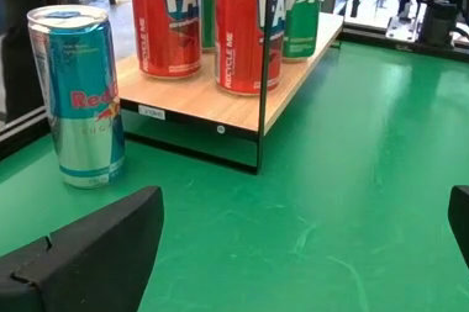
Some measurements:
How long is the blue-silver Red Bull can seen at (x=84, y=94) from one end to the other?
It's 141 millimetres long.

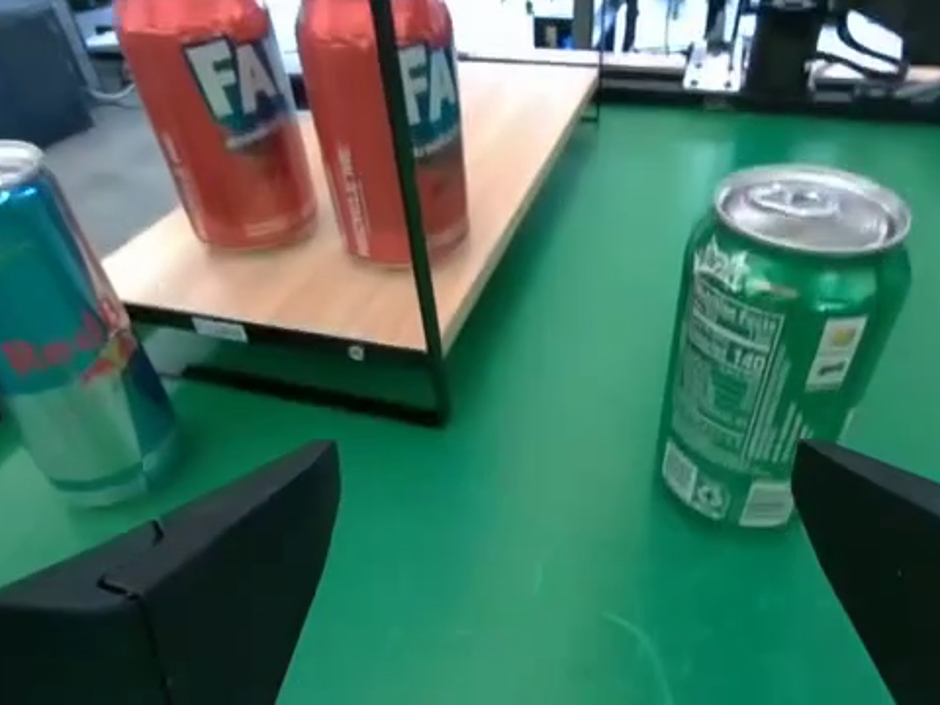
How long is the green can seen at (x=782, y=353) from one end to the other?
It's 129 millimetres long.

